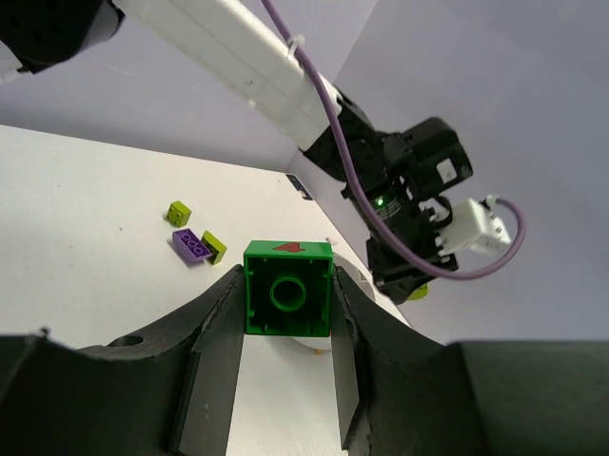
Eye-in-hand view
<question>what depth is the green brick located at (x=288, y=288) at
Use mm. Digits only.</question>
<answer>139</answer>
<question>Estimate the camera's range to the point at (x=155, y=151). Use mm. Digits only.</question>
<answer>823</answer>
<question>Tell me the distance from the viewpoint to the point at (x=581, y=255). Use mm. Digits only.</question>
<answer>529</answer>
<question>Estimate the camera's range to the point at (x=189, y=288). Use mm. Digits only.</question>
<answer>543</answer>
